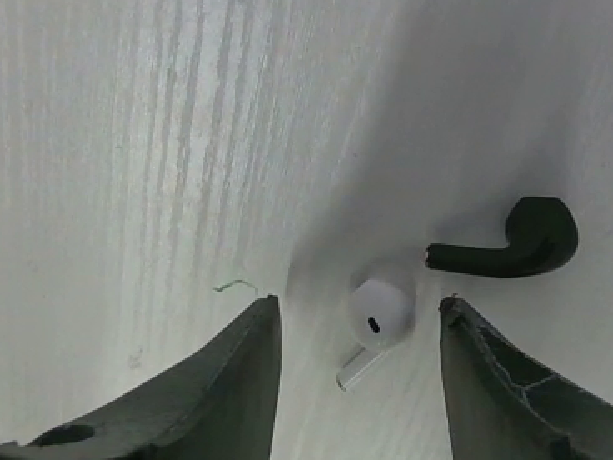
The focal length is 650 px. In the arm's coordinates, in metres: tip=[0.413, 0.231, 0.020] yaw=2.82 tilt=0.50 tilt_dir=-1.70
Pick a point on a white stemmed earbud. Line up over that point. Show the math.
White stemmed earbud: pixel (380, 309)
Where the gripper would land: (362, 301)
Error right in the image ≈ 0.004 m
Error up in the image ≈ -0.003 m
Image right, in the arm's axes = (cos(yaw), sin(yaw)) = (cos(2.82), sin(2.82)) = (-0.949, 0.316)
Image up, in the arm's axes = (-sin(yaw), cos(yaw)) = (-0.316, -0.949)
Move = error right * image right + error up * image up = 0.004 * (-0.949, 0.316) + (-0.003) * (-0.316, -0.949) = (-0.003, 0.004) m
Goal = tip + move = (0.413, 0.231) + (-0.003, 0.004) = (0.410, 0.235) m
Distance to move = sqrt((-0.003)^2 + 0.004^2) = 0.005 m
Lined up to begin with (within 0.02 m)? 0.005 < 0.02, so yes
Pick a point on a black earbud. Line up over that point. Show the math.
Black earbud: pixel (540, 225)
Where the gripper would land: (362, 301)
Error right in the image ≈ 0.038 m
Error up in the image ≈ 0.023 m
Image right, in the arm's axes = (cos(yaw), sin(yaw)) = (cos(2.82), sin(2.82)) = (-0.949, 0.316)
Image up, in the arm's axes = (-sin(yaw), cos(yaw)) = (-0.316, -0.949)
Move = error right * image right + error up * image up = 0.038 * (-0.949, 0.316) + 0.023 * (-0.316, -0.949) = (-0.043, -0.010) m
Goal = tip + move = (0.413, 0.231) + (-0.043, -0.010) = (0.370, 0.221) m
Distance to move = sqrt((-0.043)^2 + (-0.010)^2) = 0.044 m
Lined up to begin with (within 0.02 m)? 0.044 >= 0.02, so no
